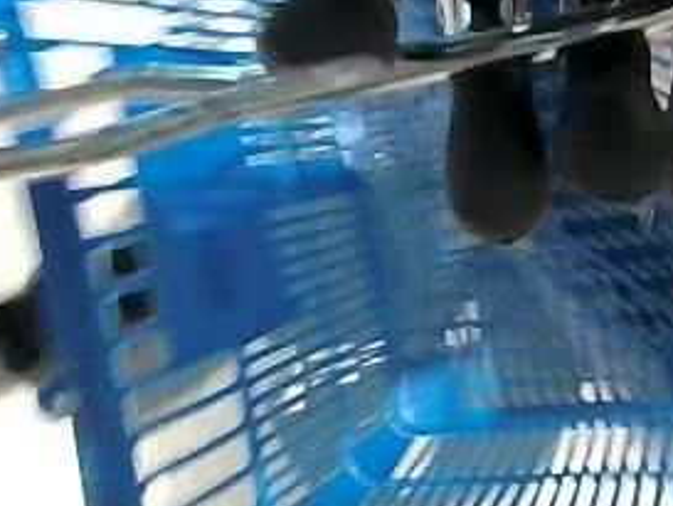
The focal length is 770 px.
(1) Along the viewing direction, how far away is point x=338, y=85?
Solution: approx. 4.7 in
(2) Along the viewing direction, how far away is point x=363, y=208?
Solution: approx. 17.6 in
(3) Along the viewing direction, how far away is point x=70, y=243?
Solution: approx. 11.8 in
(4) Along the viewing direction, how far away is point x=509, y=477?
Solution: approx. 15.7 in
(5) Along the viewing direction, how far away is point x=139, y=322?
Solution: approx. 12.7 in
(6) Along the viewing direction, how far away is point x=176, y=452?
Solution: approx. 13.0 in
